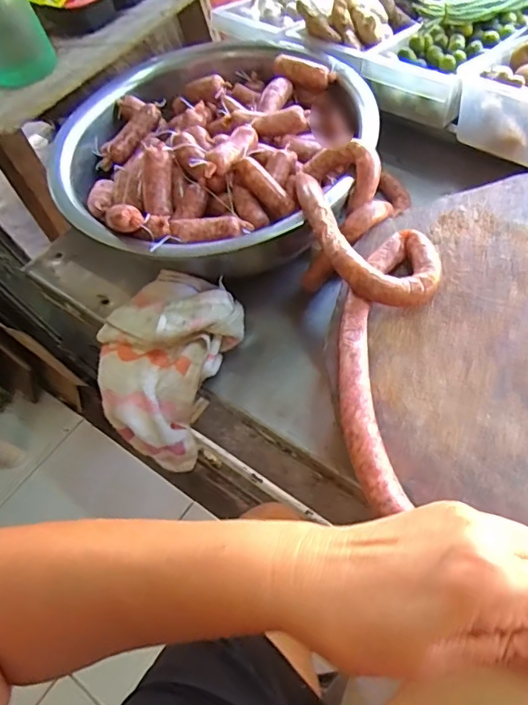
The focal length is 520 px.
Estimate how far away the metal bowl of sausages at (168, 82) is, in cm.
63.3
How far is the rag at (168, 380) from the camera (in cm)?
58.2
